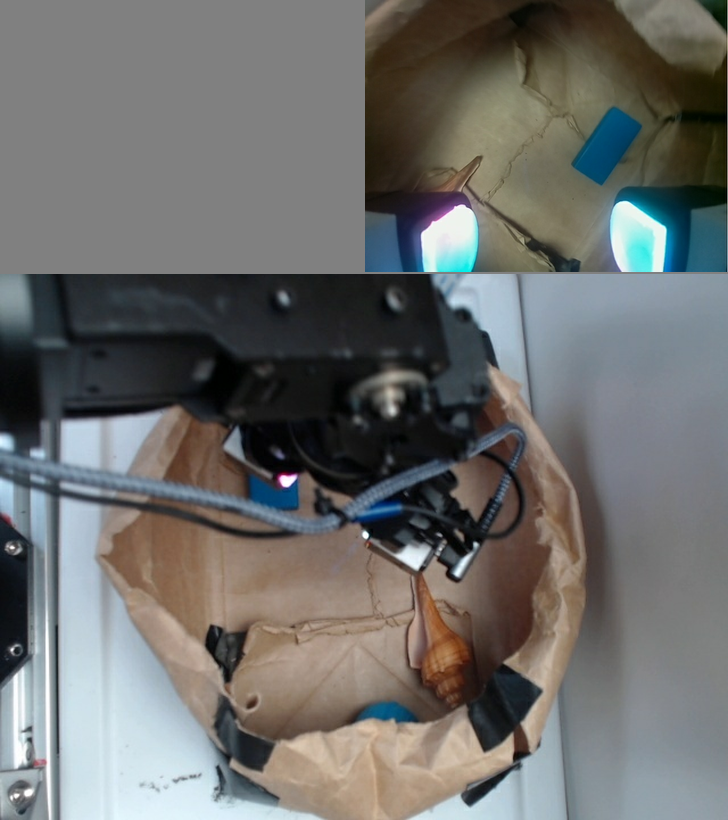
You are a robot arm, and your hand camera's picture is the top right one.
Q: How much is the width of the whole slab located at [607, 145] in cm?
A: 3.0
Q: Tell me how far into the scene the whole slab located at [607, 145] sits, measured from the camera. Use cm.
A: 15.2
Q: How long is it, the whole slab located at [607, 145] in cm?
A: 6.0
